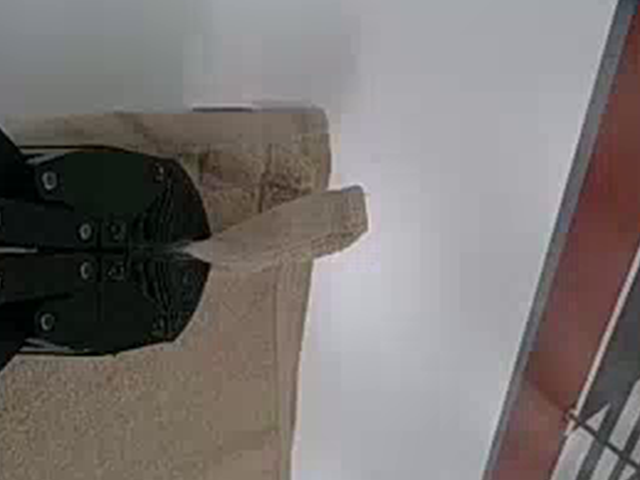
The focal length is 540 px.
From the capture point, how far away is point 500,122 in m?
0.35

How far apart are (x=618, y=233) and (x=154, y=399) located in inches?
110.94

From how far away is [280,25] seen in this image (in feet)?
0.80

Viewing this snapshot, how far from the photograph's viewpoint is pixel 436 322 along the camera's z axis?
42.2 cm

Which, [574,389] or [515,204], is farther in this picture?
[574,389]

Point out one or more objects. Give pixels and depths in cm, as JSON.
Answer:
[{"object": "towel", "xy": [151, 439], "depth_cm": 29.9}]

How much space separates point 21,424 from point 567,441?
4037 mm

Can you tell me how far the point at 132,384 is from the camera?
0.28 m

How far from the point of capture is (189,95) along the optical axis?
0.24 metres

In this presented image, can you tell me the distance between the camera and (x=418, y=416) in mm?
478

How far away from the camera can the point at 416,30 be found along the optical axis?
0.930 ft

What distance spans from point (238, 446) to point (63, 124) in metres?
0.22

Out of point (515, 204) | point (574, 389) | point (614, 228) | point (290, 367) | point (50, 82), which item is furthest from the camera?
point (574, 389)

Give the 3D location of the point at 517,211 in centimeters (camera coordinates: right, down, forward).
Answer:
(15.9, -2.3, 41.4)

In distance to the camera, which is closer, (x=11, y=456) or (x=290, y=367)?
(x=11, y=456)

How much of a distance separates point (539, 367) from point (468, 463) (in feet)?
7.98

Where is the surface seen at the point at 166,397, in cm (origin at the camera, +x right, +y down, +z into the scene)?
(-8.0, 8.4, 29.6)

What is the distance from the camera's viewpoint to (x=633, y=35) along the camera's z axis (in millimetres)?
1892
